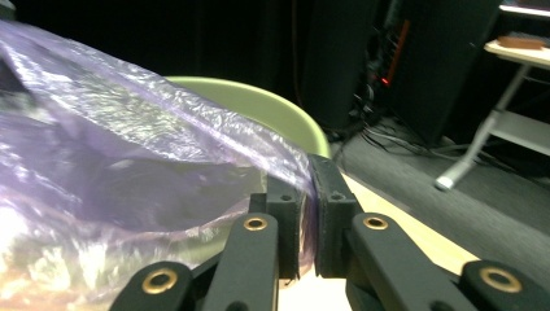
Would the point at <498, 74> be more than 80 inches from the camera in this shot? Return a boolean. false
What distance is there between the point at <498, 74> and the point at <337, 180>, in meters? about 1.893 meters
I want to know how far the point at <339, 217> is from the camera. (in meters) about 0.076 meters
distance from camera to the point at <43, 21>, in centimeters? about 99.0 centimeters
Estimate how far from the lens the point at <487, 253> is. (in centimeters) about 121.2 centimeters
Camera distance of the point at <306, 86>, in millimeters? about 1595 millimeters
